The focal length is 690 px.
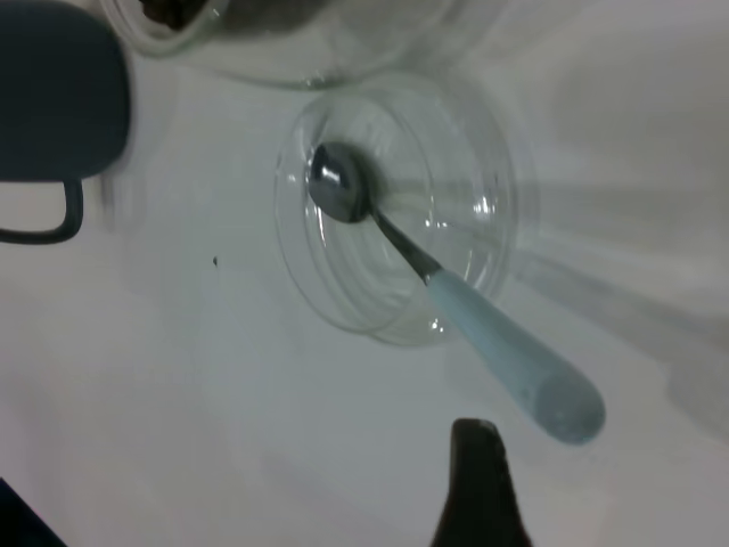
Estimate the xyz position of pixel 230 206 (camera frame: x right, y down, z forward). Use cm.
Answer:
(-5.6, -3.2, 30.6)

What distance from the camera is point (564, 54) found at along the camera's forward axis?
0.578 feet

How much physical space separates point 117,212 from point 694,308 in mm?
320

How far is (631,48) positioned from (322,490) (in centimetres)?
20.6

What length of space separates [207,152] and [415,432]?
15.8 centimetres

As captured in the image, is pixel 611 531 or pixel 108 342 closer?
pixel 611 531

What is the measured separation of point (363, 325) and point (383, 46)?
9.6 centimetres

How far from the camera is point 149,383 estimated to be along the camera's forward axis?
0.41 meters

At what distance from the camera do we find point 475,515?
9.2 centimetres

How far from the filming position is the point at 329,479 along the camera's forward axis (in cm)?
28.4

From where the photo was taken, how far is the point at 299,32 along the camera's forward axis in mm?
252

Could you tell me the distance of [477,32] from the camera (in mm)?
195

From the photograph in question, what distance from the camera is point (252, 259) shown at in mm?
300

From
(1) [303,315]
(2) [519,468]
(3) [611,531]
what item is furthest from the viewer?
(1) [303,315]

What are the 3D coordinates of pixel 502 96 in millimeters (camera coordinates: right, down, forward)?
(40, -51, 192)

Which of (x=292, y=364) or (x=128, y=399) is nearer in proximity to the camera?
(x=292, y=364)

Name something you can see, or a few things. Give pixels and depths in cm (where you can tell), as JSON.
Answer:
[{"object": "blue spoon", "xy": [500, 354]}, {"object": "cup lid", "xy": [478, 184], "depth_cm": 20.2}]

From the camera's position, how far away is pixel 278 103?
0.877 feet
